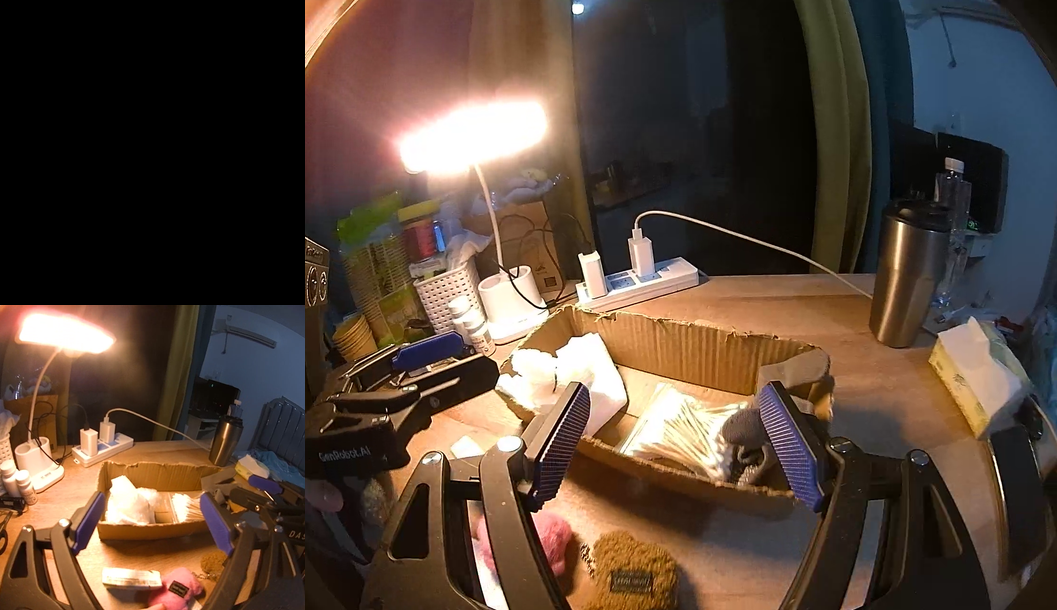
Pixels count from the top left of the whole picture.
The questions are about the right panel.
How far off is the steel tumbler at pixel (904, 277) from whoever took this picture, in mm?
246mm from the camera.

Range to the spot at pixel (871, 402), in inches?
It's about 9.1in away.

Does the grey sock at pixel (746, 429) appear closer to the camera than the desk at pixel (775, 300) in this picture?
Yes.

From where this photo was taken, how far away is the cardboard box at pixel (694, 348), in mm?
I'd estimate 262mm.

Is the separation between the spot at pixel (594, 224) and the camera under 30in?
Yes.

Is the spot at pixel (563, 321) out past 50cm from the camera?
No.

